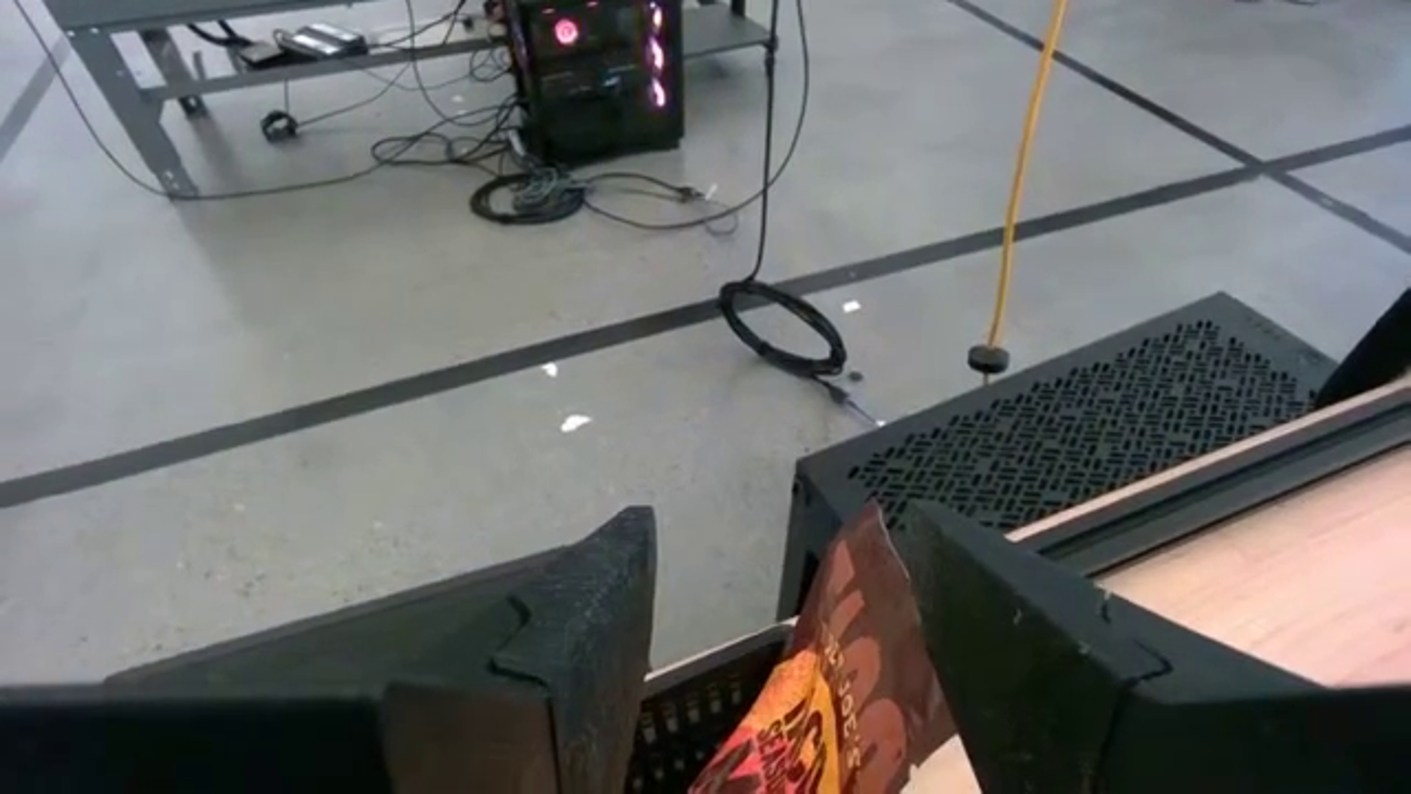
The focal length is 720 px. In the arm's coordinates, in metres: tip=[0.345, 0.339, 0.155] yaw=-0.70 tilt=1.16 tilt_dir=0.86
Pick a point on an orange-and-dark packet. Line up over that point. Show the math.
Orange-and-dark packet: pixel (845, 724)
Where the gripper would land: (738, 769)
Error right in the picture ≈ 0.020 m
Error up in the picture ≈ -0.005 m, ignoring height (the point only appears above the landing spot because of the viewpoint)
Picture right, in the arm's axes = (cos(yaw), sin(yaw)) = (cos(-0.70), sin(-0.70)) = (0.765, -0.644)
Picture up, in the arm's axes = (-sin(yaw), cos(yaw)) = (0.644, 0.765)
Move = error right × picture right + error up × picture up = 0.020 × (0.765, -0.644) + (-0.005) × (0.644, 0.765) = (0.012, -0.017) m
Target = tip + move = (0.345, 0.339) + (0.012, -0.017) = (0.357, 0.322) m
Length of the move = √(0.012² + (-0.017)²) = 0.021 m
Already lined up (within 0.02 m)? 0.021 ≥ 0.02, so no
